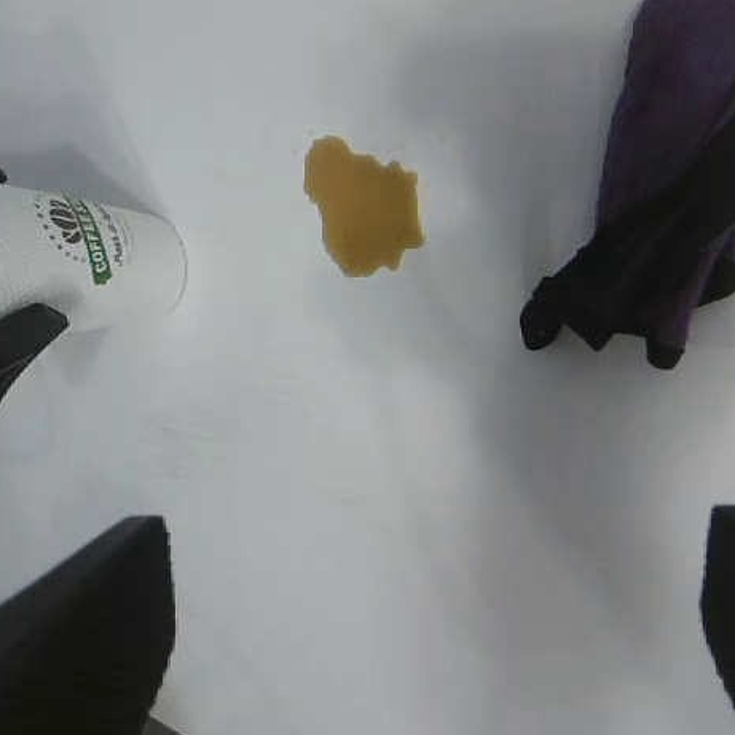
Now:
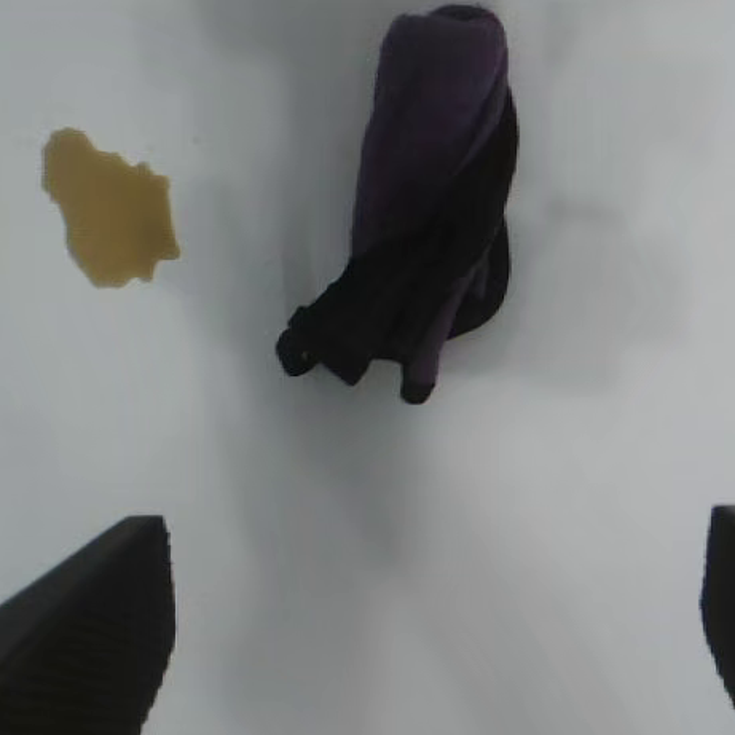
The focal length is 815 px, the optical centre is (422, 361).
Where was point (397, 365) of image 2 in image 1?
[642, 338]
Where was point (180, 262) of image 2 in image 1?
[424, 249]
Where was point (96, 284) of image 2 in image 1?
[348, 274]
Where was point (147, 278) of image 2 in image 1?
[394, 265]
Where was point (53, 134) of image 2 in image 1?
[315, 142]
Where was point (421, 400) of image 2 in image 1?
[669, 366]
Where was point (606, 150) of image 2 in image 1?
out of view
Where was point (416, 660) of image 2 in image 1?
[656, 639]
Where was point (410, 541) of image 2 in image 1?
[650, 516]
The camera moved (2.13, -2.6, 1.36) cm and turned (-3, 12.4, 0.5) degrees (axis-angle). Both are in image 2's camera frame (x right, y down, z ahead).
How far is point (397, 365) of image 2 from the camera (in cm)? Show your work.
In image 1: (642, 338)
Lens distortion: small
With the camera's turn undone = (642, 338) rotated by (3, -12.4, -0.5) degrees = (460, 295)
Shift in y = 295 - 365 = -70 px
Pixels from centre = 295 - 361 = -66 px
Depth = (focal length * move down - pixels from centre * move ahead) / shift = (815 * (-2.6) - (-66) * 1.36) / (-70) = (-2119 - (-89.76)) / (-70) = -2029.24 / (-70) = 29.0 cm
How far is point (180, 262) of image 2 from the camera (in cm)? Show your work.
In image 1: (424, 249)
Lens distortion: small
With the camera's turn undone = (424, 249) rotated by (3, -12.4, -0.5) degrees = (243, 203)
Shift in x = 243 - 180 = 63 px
Pixels from centre = 243 - 422 = -179 px
Depth = (focal length * move right - pixels from centre * move ahead) / shift = (815 * 2.13 - (-179) * 1.36) / 63 = (1735.95 - (-243.44)) / 63 = 1979.39 / 63 = 31.4 cm
